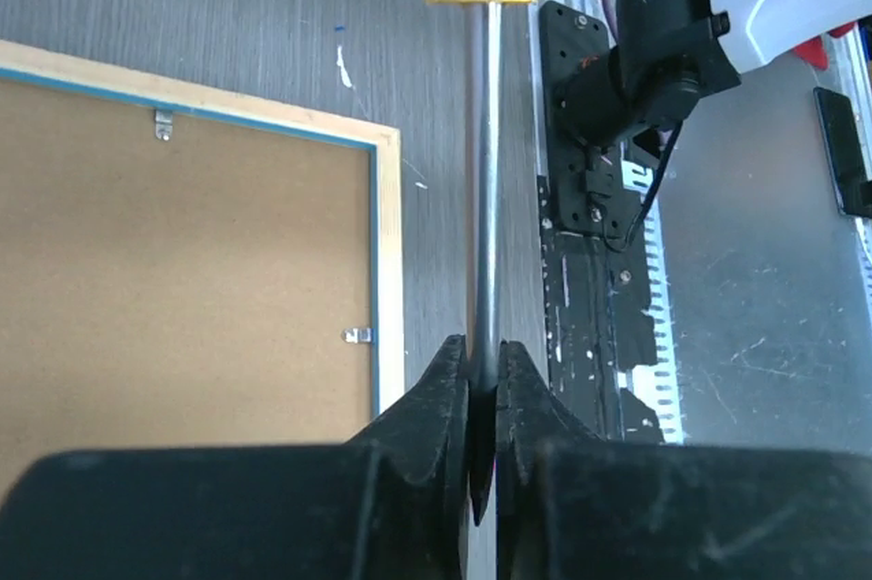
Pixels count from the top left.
The screwdriver at (488, 192), left or right of the fingertips, and how much in metres?
Answer:
right: 0.002 metres
